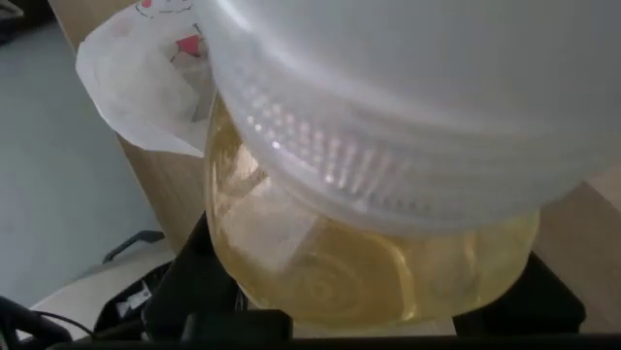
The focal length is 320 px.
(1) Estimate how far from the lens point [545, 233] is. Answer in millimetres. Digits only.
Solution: 345
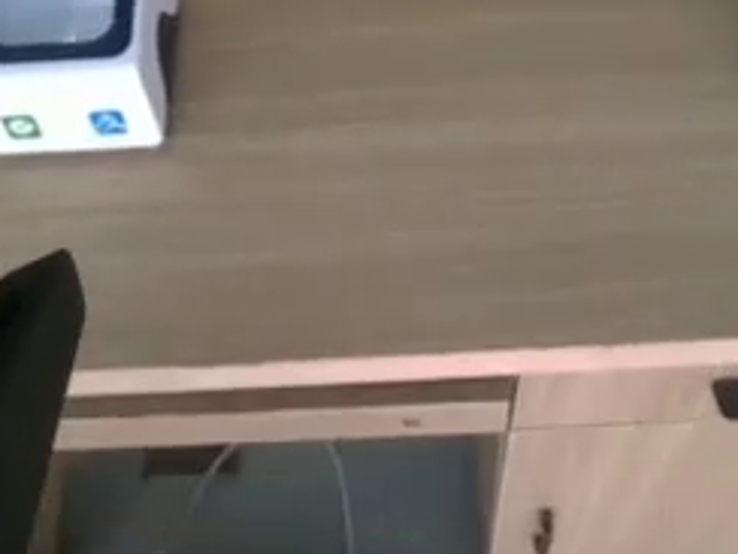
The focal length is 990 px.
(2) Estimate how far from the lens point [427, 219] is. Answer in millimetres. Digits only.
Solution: 459
